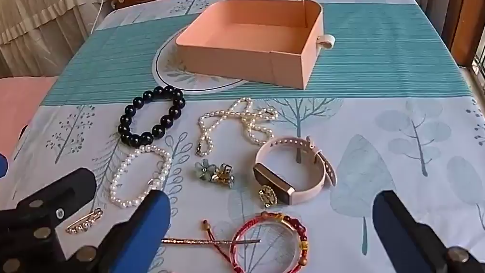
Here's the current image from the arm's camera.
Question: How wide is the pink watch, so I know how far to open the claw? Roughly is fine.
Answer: 64 mm

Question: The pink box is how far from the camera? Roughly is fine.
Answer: 411 mm

